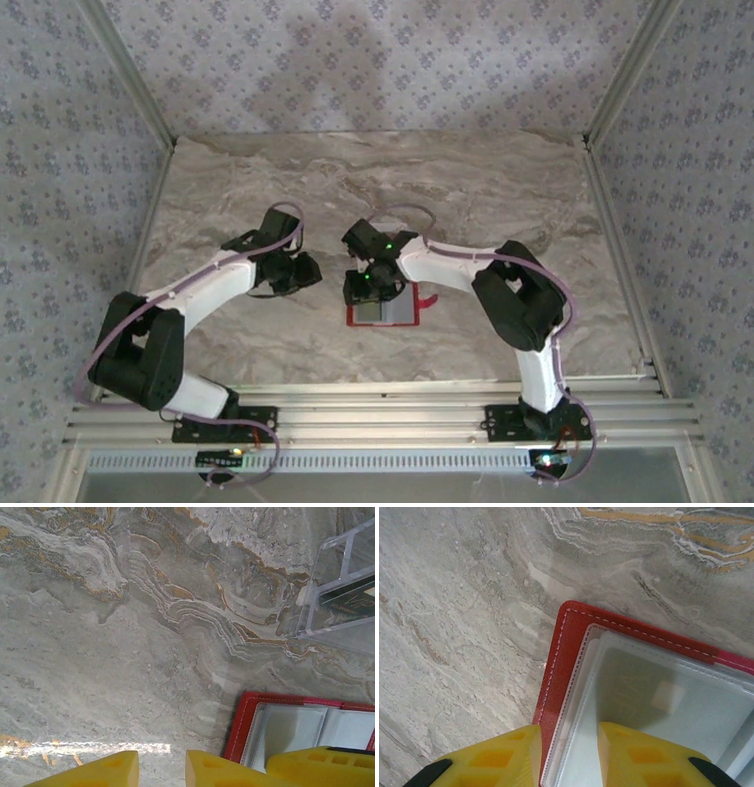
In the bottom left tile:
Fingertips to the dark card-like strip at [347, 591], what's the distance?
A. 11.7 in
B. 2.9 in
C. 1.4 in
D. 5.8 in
D
